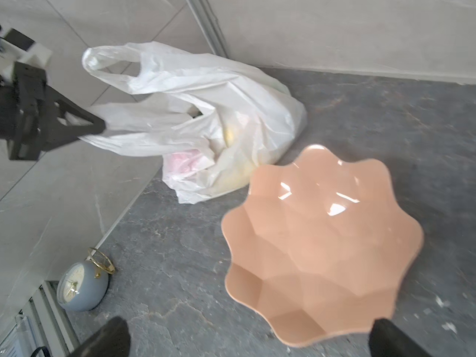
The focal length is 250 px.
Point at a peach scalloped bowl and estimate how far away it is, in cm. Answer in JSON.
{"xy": [324, 240], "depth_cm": 37.0}
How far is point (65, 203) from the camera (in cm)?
57.8
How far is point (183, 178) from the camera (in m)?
0.47
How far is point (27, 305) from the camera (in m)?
0.57
